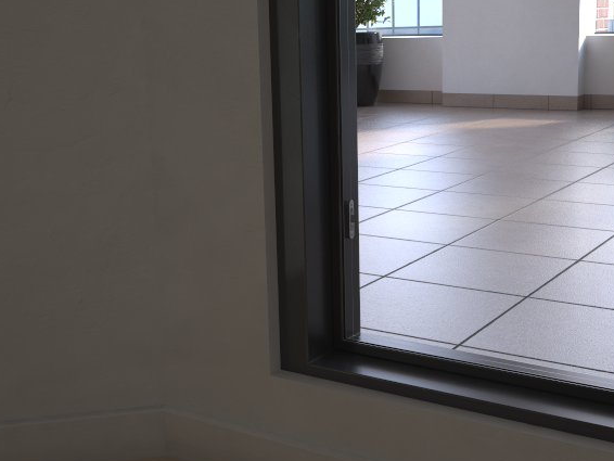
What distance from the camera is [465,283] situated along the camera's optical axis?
98.6 inches

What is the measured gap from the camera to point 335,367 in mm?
1607

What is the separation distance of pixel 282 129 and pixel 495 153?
330cm

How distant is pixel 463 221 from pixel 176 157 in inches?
68.6

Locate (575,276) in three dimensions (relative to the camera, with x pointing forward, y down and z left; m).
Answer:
(2.55, 0.12, -0.71)

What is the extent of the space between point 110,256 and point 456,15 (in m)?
5.55

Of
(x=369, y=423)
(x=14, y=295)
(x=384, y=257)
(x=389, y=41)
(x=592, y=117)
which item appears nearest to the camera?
(x=369, y=423)

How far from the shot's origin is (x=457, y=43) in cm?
688

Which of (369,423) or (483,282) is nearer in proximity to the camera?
(369,423)

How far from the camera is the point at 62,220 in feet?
5.51

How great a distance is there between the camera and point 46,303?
5.59 ft

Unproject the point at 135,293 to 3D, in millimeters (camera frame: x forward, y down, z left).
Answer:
(1733, 113, 309)

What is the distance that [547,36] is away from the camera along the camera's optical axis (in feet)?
21.4

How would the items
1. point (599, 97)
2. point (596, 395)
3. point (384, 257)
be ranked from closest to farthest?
point (596, 395) → point (384, 257) → point (599, 97)

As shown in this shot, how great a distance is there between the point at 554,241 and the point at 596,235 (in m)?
0.15

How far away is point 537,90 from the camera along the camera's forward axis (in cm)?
663

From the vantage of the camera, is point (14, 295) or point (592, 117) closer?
point (14, 295)

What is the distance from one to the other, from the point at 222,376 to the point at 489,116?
4.90m

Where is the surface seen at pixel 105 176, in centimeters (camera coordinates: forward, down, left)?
(168, -10, 35)

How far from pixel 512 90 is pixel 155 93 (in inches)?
213

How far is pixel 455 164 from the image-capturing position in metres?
4.41

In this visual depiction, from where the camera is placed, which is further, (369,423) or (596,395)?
(369,423)

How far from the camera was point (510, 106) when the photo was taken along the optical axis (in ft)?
22.2
